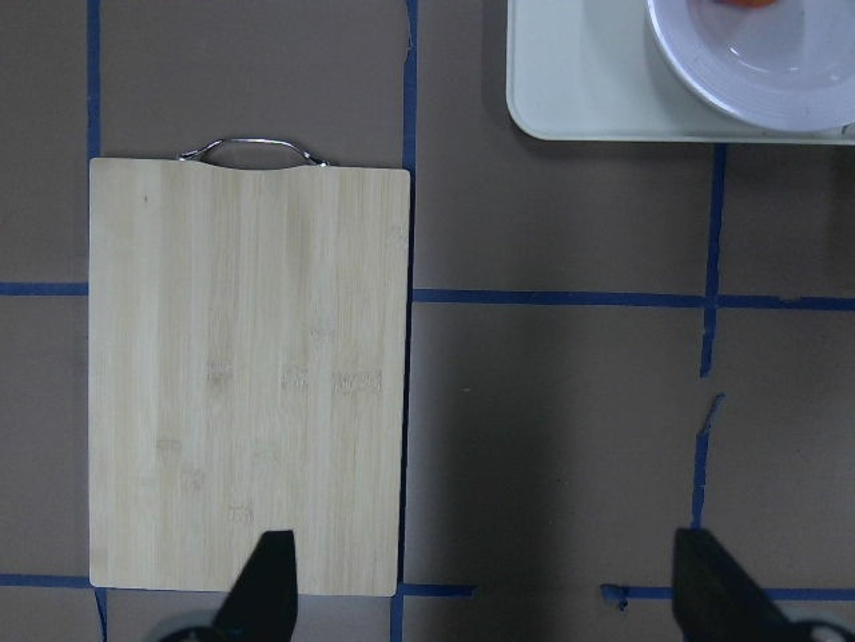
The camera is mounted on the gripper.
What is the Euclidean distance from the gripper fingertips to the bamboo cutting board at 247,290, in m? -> 0.349 m
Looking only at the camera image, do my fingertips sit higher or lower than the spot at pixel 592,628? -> higher
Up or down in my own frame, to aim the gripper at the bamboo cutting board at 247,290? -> up
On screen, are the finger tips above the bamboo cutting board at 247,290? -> no
